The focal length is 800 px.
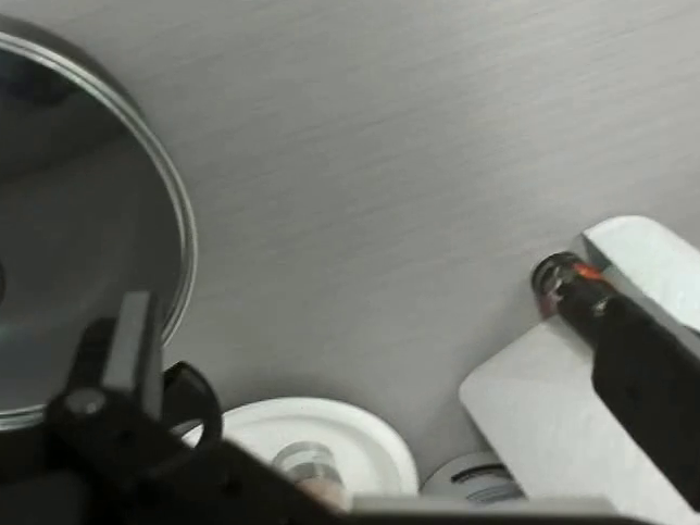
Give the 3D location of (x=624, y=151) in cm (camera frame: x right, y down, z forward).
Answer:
(18.3, -7.6, 57.4)

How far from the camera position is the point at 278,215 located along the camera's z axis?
0.532 metres

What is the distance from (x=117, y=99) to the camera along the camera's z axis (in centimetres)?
36.3

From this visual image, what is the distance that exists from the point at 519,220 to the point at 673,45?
14.6 cm

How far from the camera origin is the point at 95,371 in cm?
12.5

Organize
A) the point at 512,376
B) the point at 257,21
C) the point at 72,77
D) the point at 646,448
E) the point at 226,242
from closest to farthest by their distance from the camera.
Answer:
1. the point at 646,448
2. the point at 72,77
3. the point at 257,21
4. the point at 226,242
5. the point at 512,376

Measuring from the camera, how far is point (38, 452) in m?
0.109

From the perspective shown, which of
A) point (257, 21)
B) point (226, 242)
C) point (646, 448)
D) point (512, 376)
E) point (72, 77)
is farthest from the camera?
point (512, 376)

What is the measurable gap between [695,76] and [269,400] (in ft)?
1.189

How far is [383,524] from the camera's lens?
97 millimetres

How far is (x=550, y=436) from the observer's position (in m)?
0.528

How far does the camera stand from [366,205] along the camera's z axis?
21.48 inches

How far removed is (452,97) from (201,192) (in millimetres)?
173

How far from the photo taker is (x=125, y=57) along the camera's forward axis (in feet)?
1.498

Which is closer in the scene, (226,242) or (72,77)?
(72,77)

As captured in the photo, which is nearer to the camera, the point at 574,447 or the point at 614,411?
the point at 614,411

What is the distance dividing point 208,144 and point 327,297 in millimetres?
145

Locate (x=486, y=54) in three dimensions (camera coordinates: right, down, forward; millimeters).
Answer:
(84, -131, 516)

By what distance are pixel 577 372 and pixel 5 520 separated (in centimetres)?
48.4

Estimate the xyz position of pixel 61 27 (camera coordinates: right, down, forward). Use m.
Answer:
(-0.166, -0.136, 0.439)

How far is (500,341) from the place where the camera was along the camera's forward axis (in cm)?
62.7

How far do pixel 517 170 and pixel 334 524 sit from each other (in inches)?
19.42

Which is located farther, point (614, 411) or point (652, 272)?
point (652, 272)
